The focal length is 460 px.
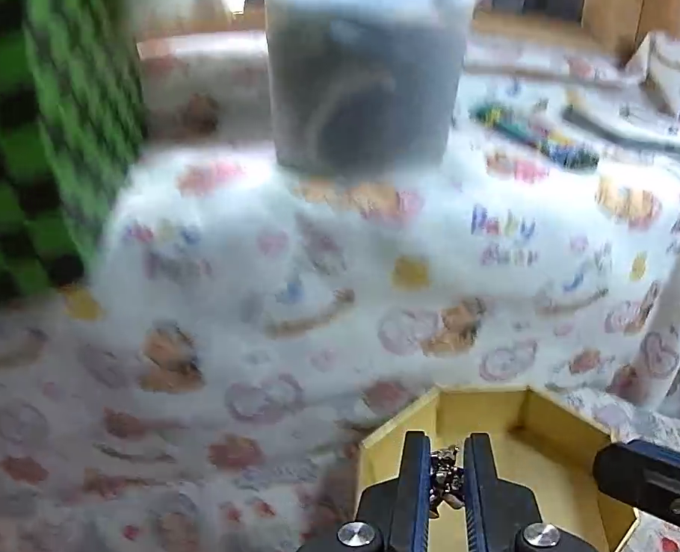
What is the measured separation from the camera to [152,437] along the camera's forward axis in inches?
8.06

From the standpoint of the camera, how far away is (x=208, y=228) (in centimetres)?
15.8

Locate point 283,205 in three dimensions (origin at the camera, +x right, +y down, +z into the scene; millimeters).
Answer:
(-21, -25, 162)

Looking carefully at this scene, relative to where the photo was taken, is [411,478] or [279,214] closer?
[411,478]

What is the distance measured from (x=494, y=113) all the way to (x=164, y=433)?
0.791 feet

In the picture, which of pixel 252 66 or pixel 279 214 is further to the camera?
pixel 252 66

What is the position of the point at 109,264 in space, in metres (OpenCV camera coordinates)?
(-0.084, -0.006, 0.152)

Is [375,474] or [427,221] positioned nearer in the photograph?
[427,221]

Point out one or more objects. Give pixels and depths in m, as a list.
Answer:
- blurred dark tub (361, 66): 0.152 m
- open yellow hexagonal box (563, 494): 0.193 m

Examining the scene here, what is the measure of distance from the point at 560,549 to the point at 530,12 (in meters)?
0.424

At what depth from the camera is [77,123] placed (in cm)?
12.5

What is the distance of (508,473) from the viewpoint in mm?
211

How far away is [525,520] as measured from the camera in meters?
0.074

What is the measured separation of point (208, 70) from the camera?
22.4cm

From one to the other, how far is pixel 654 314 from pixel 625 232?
97 millimetres

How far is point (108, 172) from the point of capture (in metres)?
0.160

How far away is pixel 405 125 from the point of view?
17.0cm

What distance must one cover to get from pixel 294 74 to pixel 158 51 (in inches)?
4.43
